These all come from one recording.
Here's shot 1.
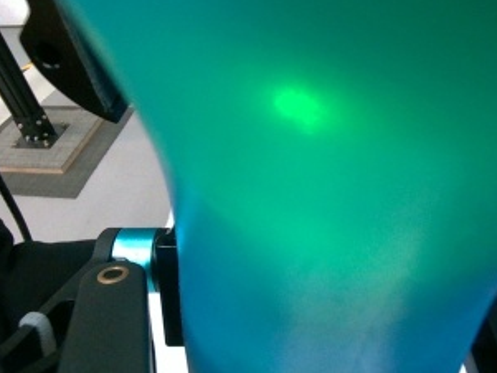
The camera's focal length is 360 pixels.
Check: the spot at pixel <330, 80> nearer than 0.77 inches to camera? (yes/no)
no

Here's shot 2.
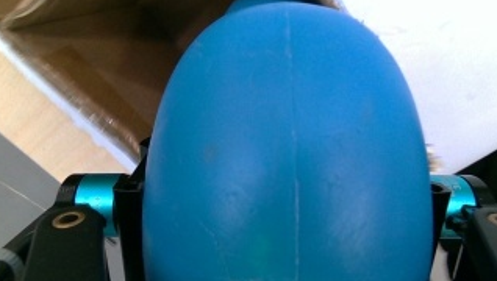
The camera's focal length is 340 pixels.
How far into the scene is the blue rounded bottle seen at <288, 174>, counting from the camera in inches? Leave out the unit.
2.6

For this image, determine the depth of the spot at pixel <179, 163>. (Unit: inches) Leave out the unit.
2.8

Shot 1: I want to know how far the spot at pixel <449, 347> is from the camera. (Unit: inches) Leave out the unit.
2.4

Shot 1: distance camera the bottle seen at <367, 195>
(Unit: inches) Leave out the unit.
1.8

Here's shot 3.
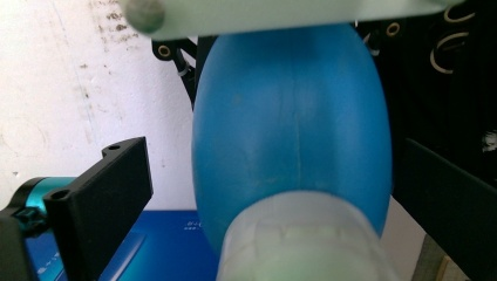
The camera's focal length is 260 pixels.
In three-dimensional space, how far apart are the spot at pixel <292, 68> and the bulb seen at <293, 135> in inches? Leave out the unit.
0.7

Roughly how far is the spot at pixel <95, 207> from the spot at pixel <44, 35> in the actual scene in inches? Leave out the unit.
11.2

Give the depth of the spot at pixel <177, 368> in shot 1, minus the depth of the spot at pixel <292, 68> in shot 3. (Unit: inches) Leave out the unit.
5.4

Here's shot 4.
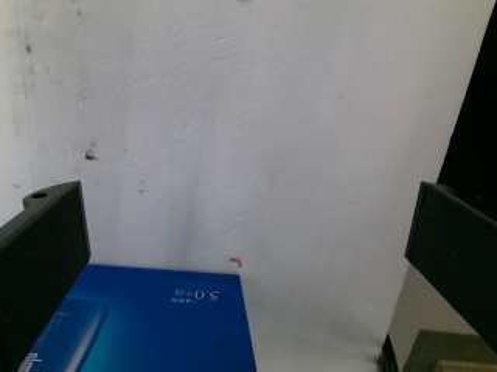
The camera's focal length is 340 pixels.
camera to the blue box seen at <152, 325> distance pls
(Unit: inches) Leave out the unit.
7.9

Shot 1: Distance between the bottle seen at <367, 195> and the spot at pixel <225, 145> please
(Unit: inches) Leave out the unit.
0.8

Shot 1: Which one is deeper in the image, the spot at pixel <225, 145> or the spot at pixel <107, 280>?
spot at pixel <107, 280>

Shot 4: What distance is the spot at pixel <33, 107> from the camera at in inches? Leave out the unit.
8.1

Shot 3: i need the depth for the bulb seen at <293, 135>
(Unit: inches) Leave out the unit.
2.7

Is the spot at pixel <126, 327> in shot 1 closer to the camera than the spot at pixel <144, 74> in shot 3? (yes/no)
yes

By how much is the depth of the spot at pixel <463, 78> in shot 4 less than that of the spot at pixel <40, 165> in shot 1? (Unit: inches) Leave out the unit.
54.8

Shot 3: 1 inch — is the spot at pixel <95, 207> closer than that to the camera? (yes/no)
no

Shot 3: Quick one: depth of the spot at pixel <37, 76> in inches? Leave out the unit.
10.8

